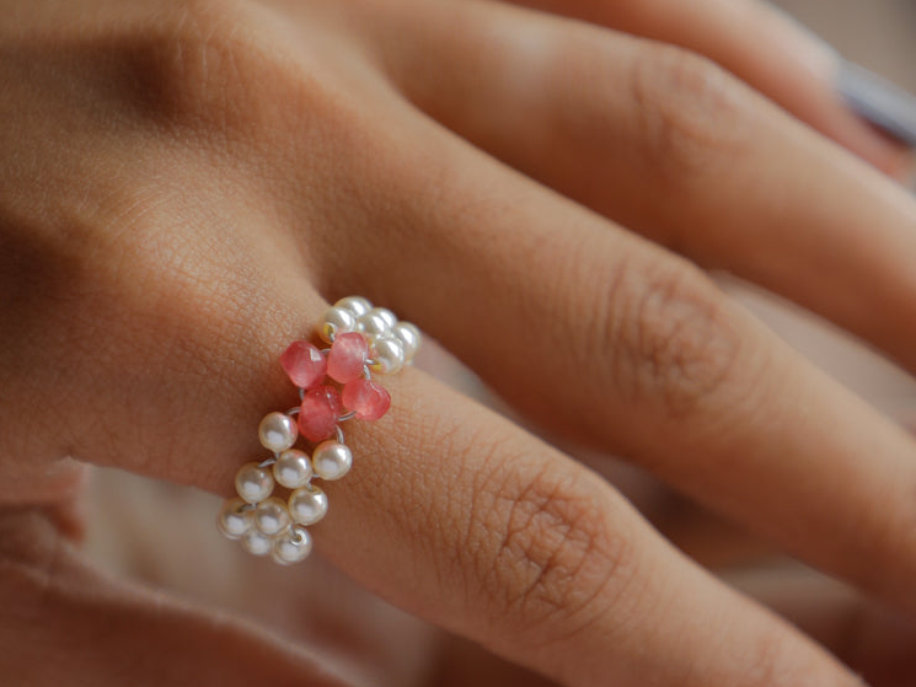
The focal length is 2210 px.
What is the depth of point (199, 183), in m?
0.178
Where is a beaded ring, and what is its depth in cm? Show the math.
Pixel: (317, 424)
Endpoints: (250, 552), (380, 310)
Size in pixels = sqrt((380 - 250)^2 + (552 - 310)^2) = 275 px
Physical size ≈ 2.1 cm
Distance from the camera = focal length * physical size / size in pixels = 2210 * 2.1 / 275 = 16.9 cm
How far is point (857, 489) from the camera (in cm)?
18.8
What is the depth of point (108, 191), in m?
0.175
